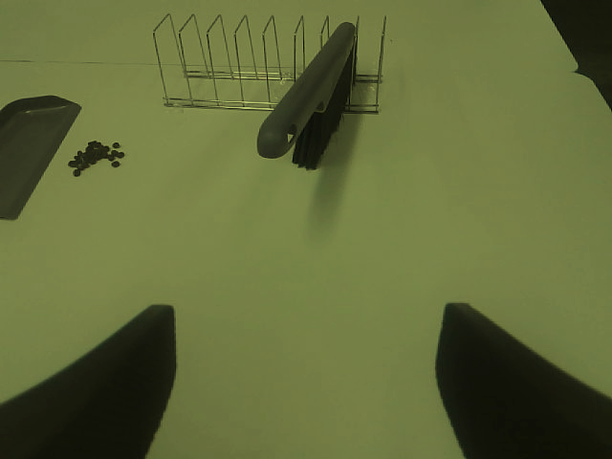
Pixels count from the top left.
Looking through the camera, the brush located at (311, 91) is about 18.3 inches away.
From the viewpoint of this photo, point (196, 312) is 17.0 inches away.
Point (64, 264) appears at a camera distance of 18.8 inches.
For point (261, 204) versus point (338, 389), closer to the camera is point (338, 389).
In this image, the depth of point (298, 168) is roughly 22.4 inches.
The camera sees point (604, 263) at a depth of 17.8 inches.
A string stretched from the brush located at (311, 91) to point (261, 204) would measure 5.4 inches.
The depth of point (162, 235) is 19.7 inches.
